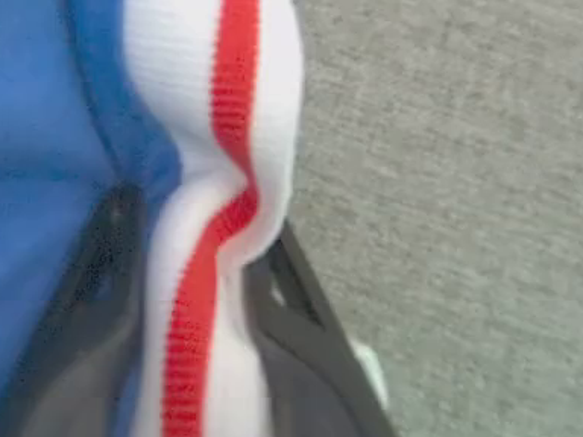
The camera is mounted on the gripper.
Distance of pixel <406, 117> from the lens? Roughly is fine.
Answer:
Approximately 0.10 m
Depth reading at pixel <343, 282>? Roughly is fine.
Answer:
Approximately 0.10 m
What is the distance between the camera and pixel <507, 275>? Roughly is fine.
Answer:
Approximately 0.10 m
